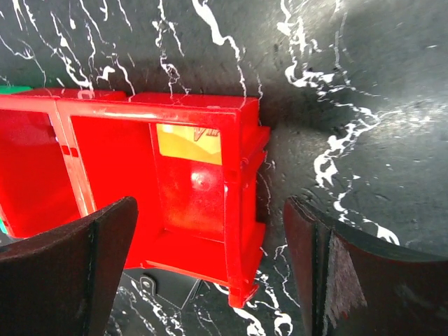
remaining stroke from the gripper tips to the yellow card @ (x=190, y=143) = 3.4 inches
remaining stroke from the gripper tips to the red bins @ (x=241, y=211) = 0.2 inches
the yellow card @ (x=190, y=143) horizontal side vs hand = left
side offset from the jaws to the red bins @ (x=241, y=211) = 0.7 inches right
